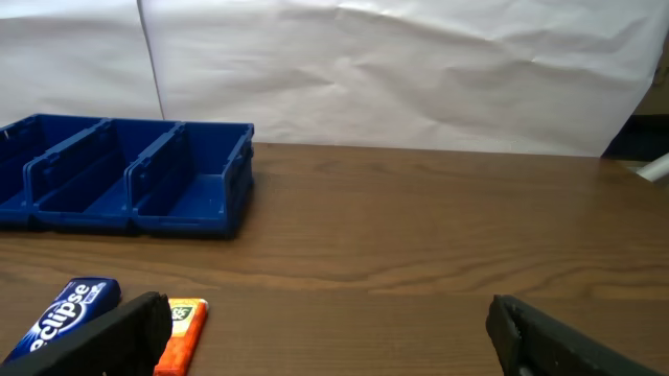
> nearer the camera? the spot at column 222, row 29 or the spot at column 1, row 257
Going with the spot at column 1, row 257.
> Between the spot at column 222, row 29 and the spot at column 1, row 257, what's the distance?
My estimate is 37.5 centimetres.
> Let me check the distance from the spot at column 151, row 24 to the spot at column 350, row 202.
Roughly 39.1 centimetres in a straight line.
